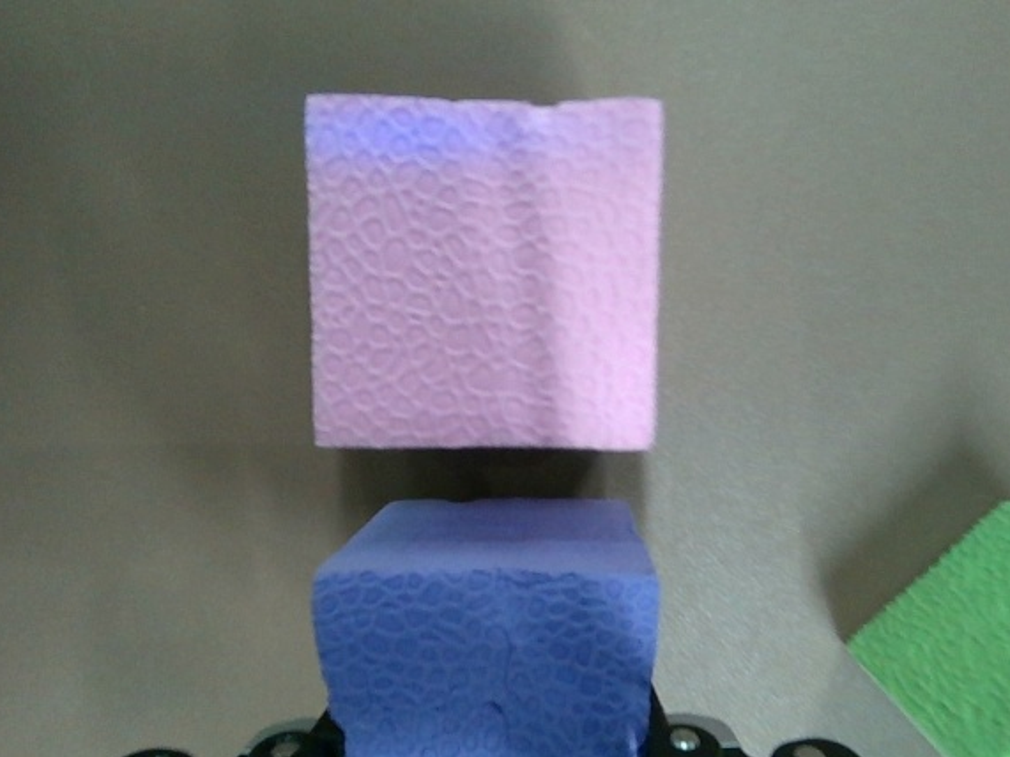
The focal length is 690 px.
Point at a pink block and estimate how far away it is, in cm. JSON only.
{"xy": [487, 266], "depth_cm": 11.7}
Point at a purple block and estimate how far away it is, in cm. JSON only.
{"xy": [487, 672], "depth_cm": 11.2}
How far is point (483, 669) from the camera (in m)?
0.112
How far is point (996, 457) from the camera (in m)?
0.184
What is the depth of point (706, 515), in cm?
18.5
